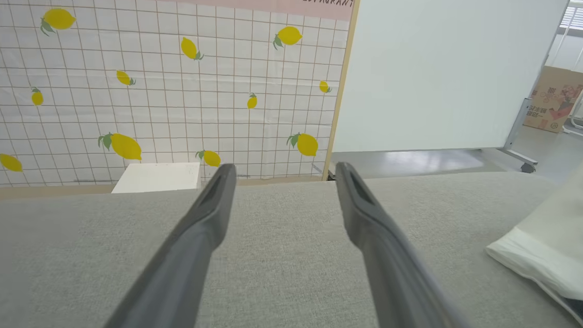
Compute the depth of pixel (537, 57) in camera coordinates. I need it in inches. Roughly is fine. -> 47 in.
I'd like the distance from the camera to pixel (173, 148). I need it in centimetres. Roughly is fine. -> 76 cm.
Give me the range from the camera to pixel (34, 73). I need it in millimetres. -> 570 mm.
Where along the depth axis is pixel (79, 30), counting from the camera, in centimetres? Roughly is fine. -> 56 cm.
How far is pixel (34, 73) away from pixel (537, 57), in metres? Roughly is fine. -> 1.91 m.
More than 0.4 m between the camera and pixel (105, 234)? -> Nope.
